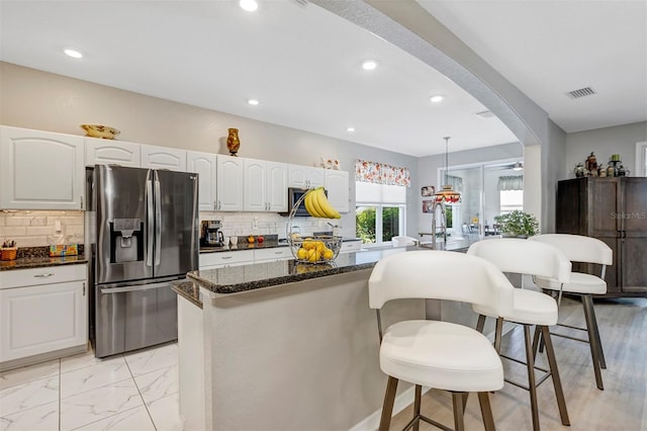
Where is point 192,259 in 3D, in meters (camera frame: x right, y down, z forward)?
(-1.39, 0.47, 3.33)

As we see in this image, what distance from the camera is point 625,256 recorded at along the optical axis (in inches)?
173

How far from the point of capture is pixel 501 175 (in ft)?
20.9

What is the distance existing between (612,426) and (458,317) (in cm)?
101

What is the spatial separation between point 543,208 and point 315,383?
4.07 m

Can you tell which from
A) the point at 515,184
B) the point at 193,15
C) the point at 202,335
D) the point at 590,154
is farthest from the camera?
the point at 515,184

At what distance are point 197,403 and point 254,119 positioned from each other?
3.92 m

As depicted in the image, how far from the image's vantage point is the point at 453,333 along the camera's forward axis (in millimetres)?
1435

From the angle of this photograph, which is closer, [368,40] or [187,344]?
[187,344]

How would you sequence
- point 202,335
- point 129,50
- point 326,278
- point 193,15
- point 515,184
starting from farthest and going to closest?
1. point 515,184
2. point 129,50
3. point 193,15
4. point 326,278
5. point 202,335

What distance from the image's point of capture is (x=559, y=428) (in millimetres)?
1833

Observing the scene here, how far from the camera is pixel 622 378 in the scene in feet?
7.79

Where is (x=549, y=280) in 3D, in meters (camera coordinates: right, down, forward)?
(1.77, 0.51, 2.44)

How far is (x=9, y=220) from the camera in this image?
293cm

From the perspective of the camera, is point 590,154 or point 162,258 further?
point 590,154

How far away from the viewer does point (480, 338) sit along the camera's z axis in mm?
1405

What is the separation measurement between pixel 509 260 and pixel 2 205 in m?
4.10

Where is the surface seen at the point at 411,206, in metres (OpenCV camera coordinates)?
(2.06, -0.20, 7.28)

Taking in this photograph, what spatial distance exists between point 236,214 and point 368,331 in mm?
3071

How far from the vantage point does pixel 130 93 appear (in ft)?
11.7

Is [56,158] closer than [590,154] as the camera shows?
Yes

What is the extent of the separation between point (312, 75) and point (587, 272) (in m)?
4.72

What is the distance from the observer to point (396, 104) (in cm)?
393
